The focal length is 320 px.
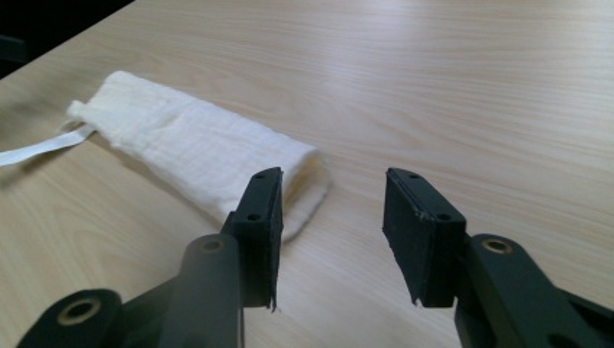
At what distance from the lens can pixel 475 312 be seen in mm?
66

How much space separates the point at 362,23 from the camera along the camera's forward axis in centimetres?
33.3

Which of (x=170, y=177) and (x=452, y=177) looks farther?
(x=170, y=177)

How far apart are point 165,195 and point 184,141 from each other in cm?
4.5

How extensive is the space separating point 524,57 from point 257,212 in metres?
0.268

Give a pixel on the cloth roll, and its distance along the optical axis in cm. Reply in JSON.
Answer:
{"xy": [188, 152], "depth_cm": 23.8}

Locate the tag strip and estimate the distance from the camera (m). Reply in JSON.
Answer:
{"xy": [41, 148], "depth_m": 0.299}

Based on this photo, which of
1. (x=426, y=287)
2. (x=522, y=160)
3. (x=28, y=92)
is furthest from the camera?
(x=28, y=92)

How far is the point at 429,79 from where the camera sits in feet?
0.829

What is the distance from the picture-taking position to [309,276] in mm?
170

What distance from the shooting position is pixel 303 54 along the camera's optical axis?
32.0 centimetres

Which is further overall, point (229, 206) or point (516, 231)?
point (229, 206)

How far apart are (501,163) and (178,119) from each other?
9.53 inches

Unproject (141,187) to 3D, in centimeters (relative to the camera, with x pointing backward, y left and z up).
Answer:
(-24.4, 12.9, -1.1)

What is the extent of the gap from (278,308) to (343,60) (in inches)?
8.91

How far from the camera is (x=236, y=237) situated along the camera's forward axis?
0.238 feet

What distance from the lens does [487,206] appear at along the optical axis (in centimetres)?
17.3

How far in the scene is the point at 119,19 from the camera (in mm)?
530

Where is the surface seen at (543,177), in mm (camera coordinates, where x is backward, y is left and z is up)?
(-177, -134, -2)
